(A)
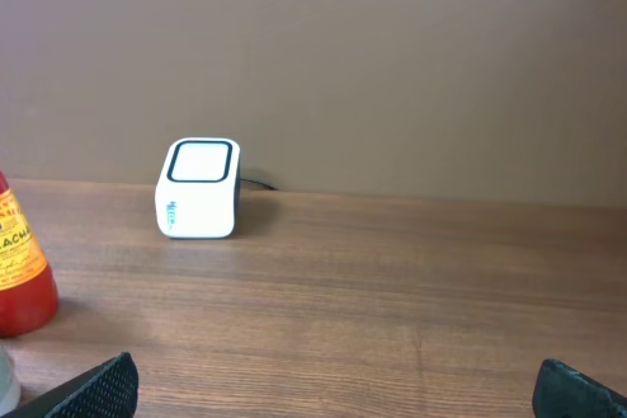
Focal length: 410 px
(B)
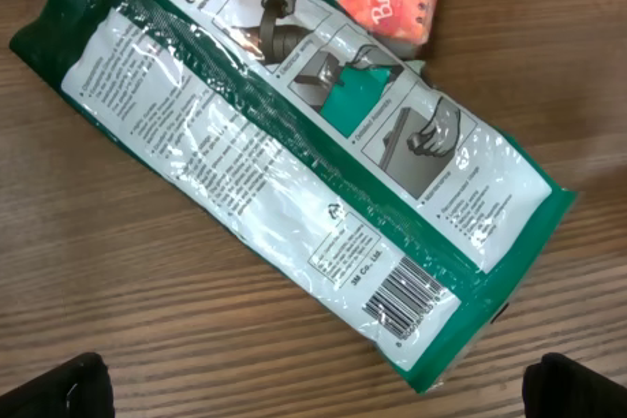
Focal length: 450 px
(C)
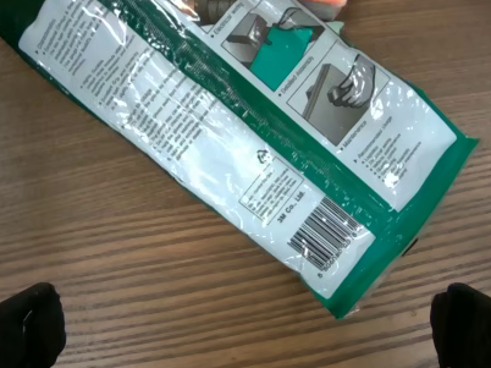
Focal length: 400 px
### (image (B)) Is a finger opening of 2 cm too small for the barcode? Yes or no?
yes

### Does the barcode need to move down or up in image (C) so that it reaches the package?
up

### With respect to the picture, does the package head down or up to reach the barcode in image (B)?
down

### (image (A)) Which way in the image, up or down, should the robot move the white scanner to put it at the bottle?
down

